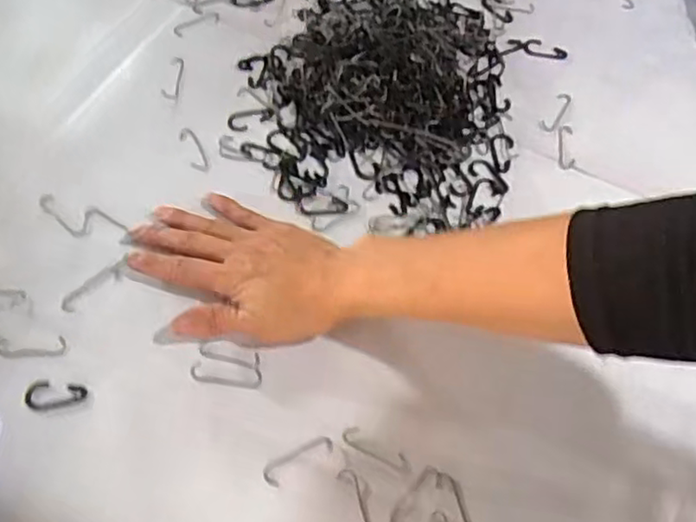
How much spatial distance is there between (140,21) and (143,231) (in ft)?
0.722

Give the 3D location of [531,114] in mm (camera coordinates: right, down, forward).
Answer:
(146, -117, 525)

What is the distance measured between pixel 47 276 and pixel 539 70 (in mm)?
412

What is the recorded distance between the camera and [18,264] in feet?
1.476

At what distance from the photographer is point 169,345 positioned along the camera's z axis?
1.394ft

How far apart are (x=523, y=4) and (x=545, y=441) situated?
386 millimetres

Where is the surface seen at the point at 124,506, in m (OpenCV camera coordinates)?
(-0.128, 0.141, 0.378)

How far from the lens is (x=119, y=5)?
1.895 ft

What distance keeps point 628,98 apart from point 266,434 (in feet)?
1.261

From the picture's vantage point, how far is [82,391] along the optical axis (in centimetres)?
41.0

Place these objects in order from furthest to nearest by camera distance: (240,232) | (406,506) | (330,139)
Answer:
(330,139)
(240,232)
(406,506)

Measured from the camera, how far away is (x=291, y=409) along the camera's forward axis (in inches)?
15.97

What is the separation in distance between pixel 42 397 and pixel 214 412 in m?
0.107

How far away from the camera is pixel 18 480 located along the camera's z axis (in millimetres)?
381

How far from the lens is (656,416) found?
0.409 metres

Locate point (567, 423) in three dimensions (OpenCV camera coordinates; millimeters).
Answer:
(135, 100, 405)

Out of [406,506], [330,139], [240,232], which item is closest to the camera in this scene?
[406,506]

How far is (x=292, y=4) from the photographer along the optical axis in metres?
0.579

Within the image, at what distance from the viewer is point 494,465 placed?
0.394 m

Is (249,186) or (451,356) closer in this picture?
(451,356)

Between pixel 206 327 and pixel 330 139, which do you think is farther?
pixel 330 139

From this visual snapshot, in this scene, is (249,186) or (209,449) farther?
(249,186)

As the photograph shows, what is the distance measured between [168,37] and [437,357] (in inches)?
13.96
